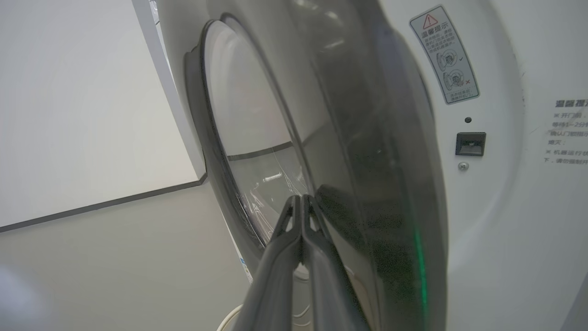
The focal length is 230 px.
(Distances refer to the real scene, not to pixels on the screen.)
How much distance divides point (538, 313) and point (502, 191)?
106 millimetres

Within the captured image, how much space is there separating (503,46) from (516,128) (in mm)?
53

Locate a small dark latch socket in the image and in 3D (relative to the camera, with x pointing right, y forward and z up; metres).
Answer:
(470, 143), at (0.134, 0.166, 0.016)

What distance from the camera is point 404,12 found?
0.522 feet

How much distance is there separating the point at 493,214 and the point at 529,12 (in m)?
0.138

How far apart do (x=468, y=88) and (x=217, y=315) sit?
0.675 meters

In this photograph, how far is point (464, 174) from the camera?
6.96 inches

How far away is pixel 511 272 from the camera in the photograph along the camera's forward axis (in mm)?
168

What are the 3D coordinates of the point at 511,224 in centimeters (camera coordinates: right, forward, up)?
(16.2, 16.1, -4.4)

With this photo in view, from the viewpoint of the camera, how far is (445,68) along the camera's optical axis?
158mm

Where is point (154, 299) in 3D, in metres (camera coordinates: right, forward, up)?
(-0.403, 0.635, -0.390)

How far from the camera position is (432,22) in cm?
15.2

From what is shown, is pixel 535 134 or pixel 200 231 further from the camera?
pixel 200 231

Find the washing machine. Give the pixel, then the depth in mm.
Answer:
(505, 206), 163 mm

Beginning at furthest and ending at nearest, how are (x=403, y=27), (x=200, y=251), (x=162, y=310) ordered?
1. (x=200, y=251)
2. (x=162, y=310)
3. (x=403, y=27)

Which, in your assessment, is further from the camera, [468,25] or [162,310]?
[162,310]

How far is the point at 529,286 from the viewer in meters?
0.162

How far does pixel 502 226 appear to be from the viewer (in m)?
0.166

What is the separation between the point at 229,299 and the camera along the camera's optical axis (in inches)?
23.12
